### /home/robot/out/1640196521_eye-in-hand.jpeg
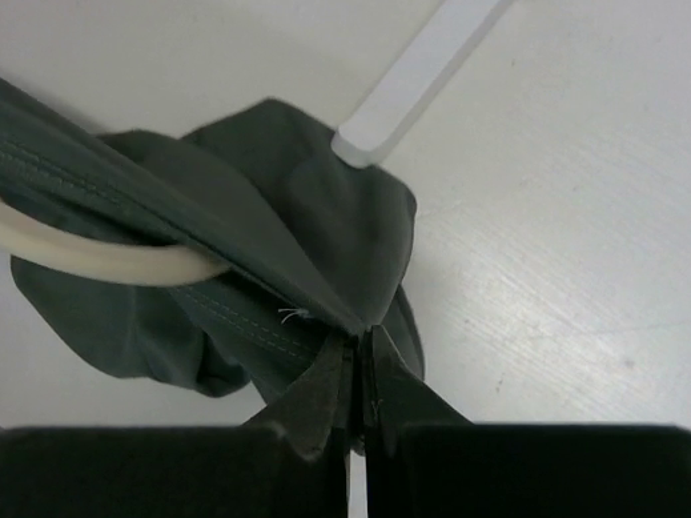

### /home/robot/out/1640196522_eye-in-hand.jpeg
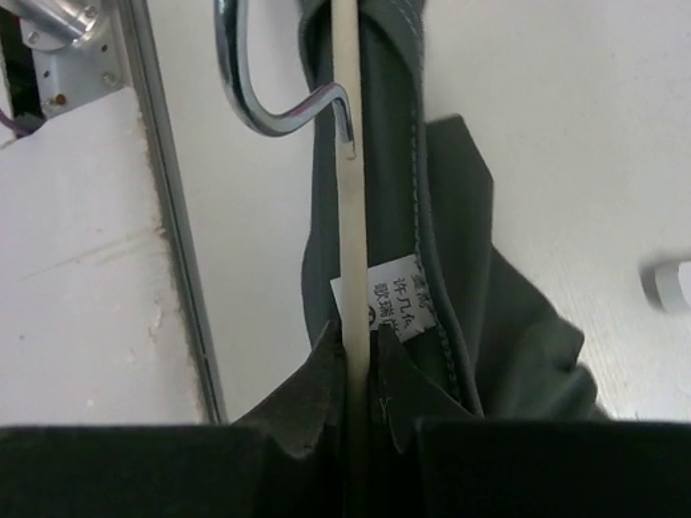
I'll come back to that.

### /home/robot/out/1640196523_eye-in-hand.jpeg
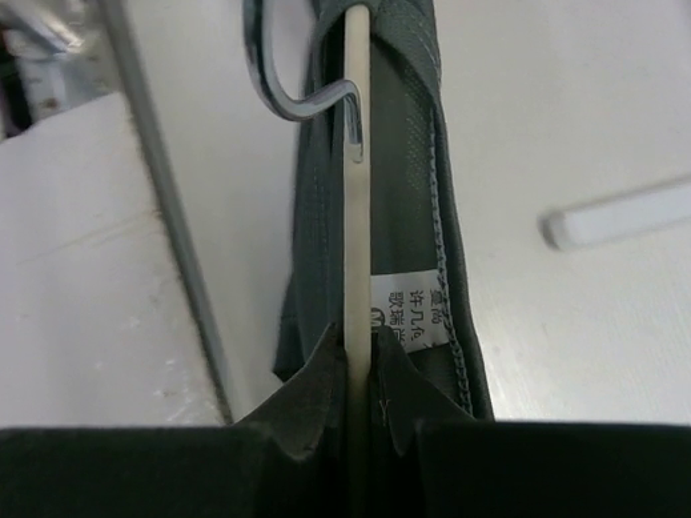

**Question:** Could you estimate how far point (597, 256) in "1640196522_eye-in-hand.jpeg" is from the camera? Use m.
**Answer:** 0.330

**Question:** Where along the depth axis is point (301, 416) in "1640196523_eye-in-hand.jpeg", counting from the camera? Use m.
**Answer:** 0.083

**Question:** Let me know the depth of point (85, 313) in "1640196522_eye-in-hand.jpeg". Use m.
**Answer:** 0.425

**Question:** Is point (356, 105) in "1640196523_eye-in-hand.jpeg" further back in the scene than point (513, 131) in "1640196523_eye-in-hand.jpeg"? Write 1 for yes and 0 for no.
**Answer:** 0

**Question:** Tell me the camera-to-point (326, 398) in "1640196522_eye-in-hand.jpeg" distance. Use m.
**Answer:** 0.092

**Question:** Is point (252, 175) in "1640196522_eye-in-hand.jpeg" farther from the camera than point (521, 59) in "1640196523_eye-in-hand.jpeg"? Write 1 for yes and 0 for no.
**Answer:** 0

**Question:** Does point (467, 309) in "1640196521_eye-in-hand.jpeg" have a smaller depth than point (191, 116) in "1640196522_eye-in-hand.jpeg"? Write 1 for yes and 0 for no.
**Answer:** 1

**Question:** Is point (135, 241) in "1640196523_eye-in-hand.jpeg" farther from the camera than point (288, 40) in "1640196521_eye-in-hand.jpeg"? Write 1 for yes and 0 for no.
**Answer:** 1

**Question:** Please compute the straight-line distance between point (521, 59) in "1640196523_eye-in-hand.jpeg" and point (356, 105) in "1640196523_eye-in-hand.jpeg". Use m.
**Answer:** 0.400

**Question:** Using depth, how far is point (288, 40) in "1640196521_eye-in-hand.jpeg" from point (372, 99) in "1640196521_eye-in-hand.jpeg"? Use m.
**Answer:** 0.082

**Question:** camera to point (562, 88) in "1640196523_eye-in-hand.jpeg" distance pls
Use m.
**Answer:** 0.462

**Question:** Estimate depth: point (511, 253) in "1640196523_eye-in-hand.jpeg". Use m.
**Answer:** 0.451

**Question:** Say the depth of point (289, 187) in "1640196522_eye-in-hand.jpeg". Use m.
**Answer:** 0.394

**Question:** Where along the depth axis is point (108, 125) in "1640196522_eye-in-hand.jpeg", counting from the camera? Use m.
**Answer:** 0.436

